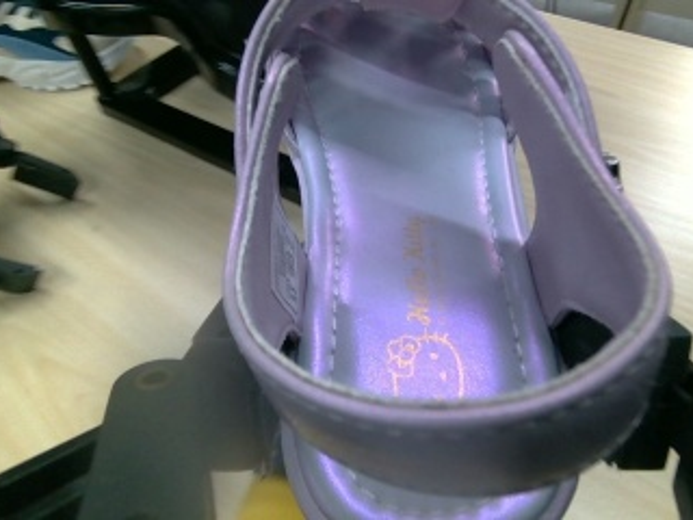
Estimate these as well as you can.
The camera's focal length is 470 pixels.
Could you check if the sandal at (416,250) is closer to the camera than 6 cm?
No
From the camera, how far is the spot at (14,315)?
~29.7 cm
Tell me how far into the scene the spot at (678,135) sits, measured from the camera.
~34.0 cm
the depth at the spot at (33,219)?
~34.8 cm
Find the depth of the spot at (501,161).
~11.4 cm
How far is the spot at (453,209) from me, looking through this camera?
~10.8 cm
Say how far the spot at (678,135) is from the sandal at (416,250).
~34.9 cm
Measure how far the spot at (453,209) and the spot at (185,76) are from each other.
~40.3 cm
